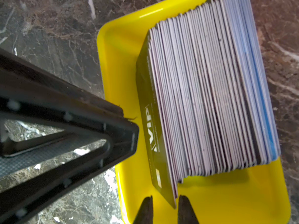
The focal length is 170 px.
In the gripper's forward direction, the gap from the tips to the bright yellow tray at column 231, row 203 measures 0.7 cm.
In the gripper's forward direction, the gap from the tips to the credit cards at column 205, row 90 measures 2.2 cm.
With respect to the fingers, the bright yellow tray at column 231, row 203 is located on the right.
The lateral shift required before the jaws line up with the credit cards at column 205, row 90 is 2.4 cm to the right.
